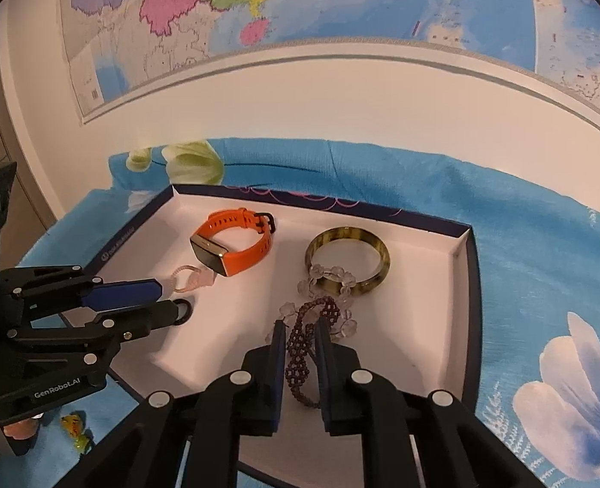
camera-to-spot at pixel (147, 70) distance	28 centimetres
the spot at pixel (392, 259) vs the spot at pixel (215, 104) nearer camera	The spot at pixel (392, 259)
the spot at pixel (304, 182) distance to camera	28 centimetres
distant one of the spot at pixel (120, 106), the spot at pixel (317, 140)	The spot at pixel (120, 106)
estimated 3D distance, the spot at pixel (317, 140) to the spot at pixel (147, 70)	29 centimetres
range the spot at pixel (304, 182) to the spot at pixel (215, 104)	16 centimetres
depth of the spot at pixel (137, 243)	23 centimetres
